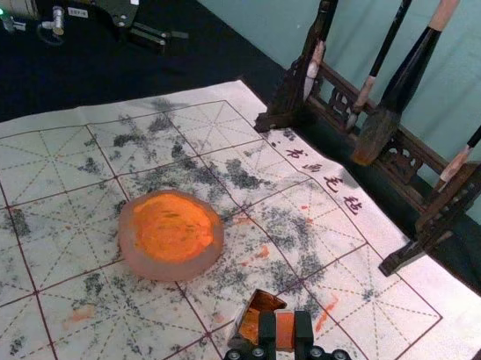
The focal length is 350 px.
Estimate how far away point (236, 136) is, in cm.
45.5
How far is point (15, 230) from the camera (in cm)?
30.1
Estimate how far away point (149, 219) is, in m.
0.322
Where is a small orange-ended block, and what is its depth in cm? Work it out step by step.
Position in the image: (284, 316)
Opposite edges: (284, 310), (284, 350)
Span in pixels = 350 - 310 = 40 px
Actual span ≈ 1.7 cm
Distance from the camera = focal length · actual span / span in pixels = 350 · 1.7 / 40 = 14.9 cm
